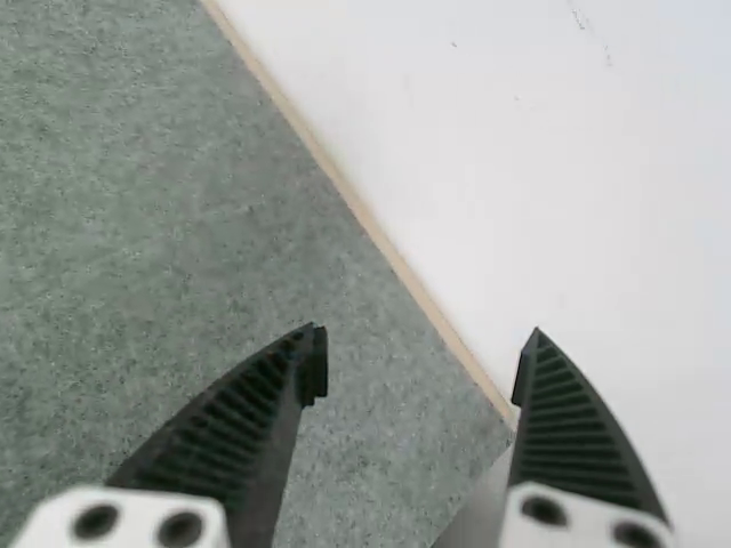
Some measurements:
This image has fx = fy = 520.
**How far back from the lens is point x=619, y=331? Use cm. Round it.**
It's 33 cm away.

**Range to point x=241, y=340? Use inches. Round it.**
14 in from the camera.

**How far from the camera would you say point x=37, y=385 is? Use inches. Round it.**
The camera is 11 in from point x=37, y=385.

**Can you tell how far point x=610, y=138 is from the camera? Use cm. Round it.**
Maybe 27 cm.

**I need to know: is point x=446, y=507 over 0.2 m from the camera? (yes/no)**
Yes

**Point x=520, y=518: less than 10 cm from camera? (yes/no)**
Yes

